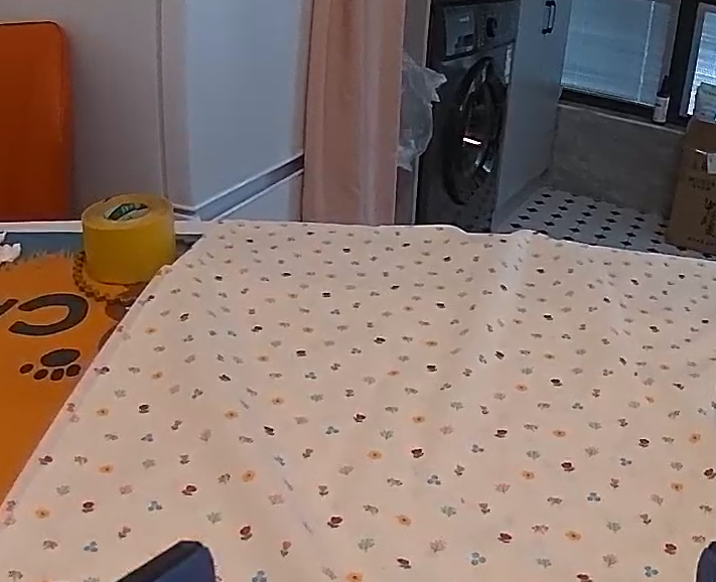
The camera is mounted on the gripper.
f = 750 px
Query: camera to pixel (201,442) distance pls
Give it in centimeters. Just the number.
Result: 41.3
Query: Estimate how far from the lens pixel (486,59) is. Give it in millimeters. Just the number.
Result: 2021
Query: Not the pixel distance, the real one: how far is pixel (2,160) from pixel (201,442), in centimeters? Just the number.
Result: 85.9
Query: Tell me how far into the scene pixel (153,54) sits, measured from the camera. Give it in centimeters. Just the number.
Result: 105.1
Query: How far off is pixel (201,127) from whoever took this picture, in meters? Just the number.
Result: 1.111
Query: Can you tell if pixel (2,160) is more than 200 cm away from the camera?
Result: no
